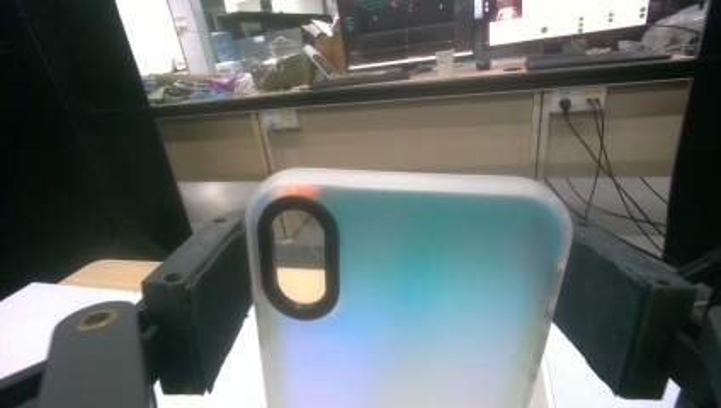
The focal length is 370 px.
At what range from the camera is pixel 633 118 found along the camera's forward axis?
1.300 m

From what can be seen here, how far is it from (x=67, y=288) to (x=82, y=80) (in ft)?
3.440

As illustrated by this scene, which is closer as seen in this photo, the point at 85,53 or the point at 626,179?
the point at 85,53

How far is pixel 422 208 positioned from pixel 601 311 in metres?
0.047

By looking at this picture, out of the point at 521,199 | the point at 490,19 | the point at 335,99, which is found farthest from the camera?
the point at 490,19

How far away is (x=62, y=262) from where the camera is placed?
128.4 centimetres

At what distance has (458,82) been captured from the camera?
1.226 meters

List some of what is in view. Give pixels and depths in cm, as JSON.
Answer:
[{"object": "phone case", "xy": [442, 306], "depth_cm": 8.2}]

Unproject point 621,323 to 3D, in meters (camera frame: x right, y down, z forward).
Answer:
(0.054, 0.025, 0.075)

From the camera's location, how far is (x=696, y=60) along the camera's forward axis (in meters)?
0.921

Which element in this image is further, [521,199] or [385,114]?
[385,114]

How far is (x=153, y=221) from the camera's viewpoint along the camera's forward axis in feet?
4.800

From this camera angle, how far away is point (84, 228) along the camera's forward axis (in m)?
1.365

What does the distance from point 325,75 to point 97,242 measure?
1188 mm

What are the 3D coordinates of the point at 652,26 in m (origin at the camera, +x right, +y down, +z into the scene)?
(1.206, -0.738, 1.518)

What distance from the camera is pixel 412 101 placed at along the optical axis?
59.33 inches

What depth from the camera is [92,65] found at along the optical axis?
1231mm
